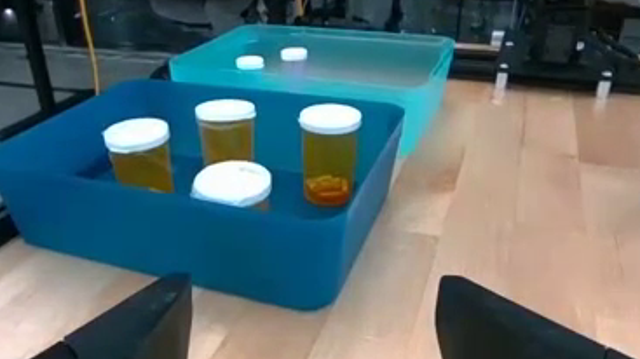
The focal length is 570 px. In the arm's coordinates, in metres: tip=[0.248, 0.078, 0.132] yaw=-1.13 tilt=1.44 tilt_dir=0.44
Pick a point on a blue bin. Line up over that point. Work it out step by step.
Blue bin: pixel (271, 255)
Going straight down, the gripper lands: below the picture
Offset right in the picture ≈ -0.008 m
Offset up in the picture ≈ 0.175 m
Picture right, in the arm's axes = (cos(yaw), sin(yaw)) = (cos(-1.13), sin(-1.13)) = (0.427, -0.904)
Picture up, in the arm's axes = (-sin(yaw), cos(yaw)) = (0.904, 0.427)
Move = offset right * picture right + offset up * picture up = -0.008 * (0.427, -0.904) + 0.175 * (0.904, 0.427) = (0.155, 0.082) m
New position = tip + move = (0.248, 0.078) + (0.155, 0.082) = (0.403, 0.160) m
Distance to move = sqrt(0.155^2 + 0.082^2) = 0.175 m
Lined up to begin with (within 0.02 m)? 0.175 >= 0.02, so no
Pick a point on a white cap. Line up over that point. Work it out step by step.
White cap: pixel (140, 133)
Going straight down, the gripper lands: below the picture
Offset right in the picture ≈ -0.099 m
Offset up in the picture ≈ 0.285 m
Picture right, in the arm's axes = (cos(yaw), sin(yaw)) = (cos(-1.13), sin(-1.13)) = (0.427, -0.904)
Picture up, in the arm's axes = (-sin(yaw), cos(yaw)) = (0.904, 0.427)
Move = offset right * picture right + offset up * picture up = -0.099 * (0.427, -0.904) + 0.285 * (0.904, 0.427) = (0.215, 0.211) m
New position = tip + move = (0.248, 0.078) + (0.215, 0.211) = (0.463, 0.289) m
Distance to move = sqrt(0.215^2 + 0.211^2) = 0.301 m
Lined up to begin with (within 0.02 m)? 0.301 >= 0.02, so no
